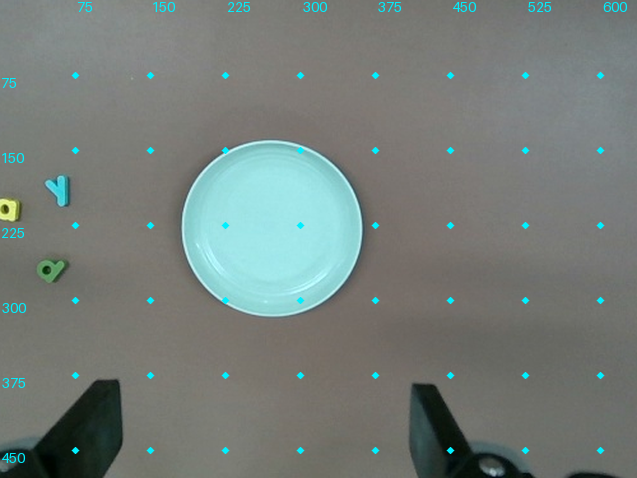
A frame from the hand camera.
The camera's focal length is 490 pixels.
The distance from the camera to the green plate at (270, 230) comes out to 22 inches.
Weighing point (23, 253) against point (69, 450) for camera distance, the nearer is point (69, 450).
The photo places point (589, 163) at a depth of 22 inches.
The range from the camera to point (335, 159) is 22 inches.
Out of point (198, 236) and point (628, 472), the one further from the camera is point (628, 472).
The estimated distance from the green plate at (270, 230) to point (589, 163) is 14 inches.
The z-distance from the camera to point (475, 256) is 23 inches.
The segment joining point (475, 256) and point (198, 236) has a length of 13 inches.
